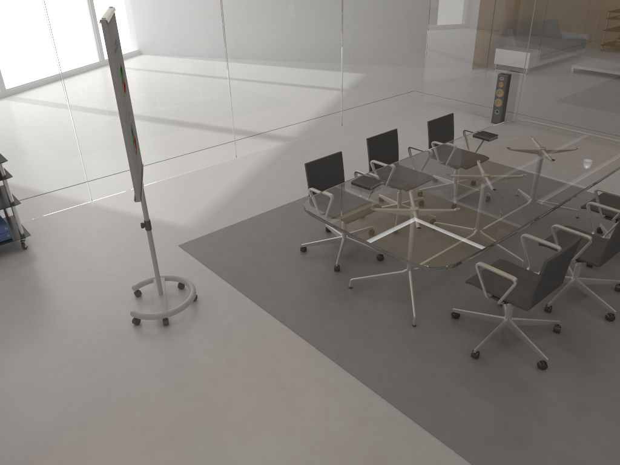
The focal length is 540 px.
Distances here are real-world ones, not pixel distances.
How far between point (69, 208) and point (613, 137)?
6598 millimetres

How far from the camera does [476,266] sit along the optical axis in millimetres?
3360

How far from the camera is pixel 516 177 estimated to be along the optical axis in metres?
4.31

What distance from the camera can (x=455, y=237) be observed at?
3478 mm

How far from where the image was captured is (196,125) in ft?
20.8

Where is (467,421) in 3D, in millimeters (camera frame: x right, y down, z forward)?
(897, 1077, 3066)

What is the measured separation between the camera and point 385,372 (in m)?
3.43

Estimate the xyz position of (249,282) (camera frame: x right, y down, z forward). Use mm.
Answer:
(-489, 406, 4360)

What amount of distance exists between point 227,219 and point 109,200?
1458 mm

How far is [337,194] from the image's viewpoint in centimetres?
411

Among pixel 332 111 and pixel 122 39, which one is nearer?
pixel 122 39

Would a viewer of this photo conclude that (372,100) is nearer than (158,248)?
No

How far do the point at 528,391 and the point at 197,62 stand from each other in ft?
15.7

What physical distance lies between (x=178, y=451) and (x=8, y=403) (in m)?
1.18

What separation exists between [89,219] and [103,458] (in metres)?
3.08

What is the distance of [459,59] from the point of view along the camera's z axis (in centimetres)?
818

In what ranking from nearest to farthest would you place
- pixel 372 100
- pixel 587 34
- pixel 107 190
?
pixel 107 190 → pixel 587 34 → pixel 372 100

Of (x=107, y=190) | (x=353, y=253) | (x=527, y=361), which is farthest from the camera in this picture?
(x=107, y=190)

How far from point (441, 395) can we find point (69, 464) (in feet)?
7.00

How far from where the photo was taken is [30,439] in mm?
3025

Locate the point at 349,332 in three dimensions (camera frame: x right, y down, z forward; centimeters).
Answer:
(28, 70, 378)

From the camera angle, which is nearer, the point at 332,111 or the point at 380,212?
the point at 380,212

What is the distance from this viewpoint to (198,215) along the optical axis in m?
5.45
